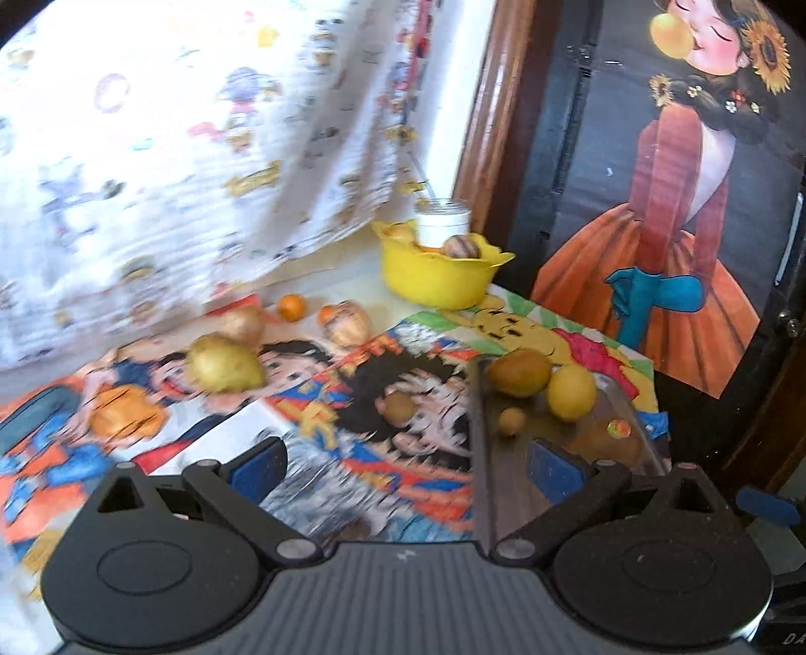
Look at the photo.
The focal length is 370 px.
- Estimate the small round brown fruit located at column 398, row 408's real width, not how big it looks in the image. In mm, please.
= 30
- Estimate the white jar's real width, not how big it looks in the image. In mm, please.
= 77
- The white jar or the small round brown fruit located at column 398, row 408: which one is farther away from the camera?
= white jar
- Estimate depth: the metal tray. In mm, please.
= 269
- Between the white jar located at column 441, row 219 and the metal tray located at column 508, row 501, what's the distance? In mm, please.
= 380
